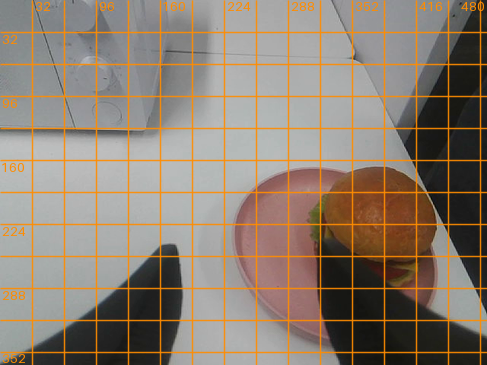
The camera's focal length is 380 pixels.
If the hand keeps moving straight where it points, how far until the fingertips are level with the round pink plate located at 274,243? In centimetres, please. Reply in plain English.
Approx. 26.0 cm.

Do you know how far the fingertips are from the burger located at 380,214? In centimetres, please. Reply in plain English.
25.0 cm from the fingertips.

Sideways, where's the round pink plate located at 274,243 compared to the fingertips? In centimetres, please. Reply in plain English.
Best guess: 3.9 cm to the right.

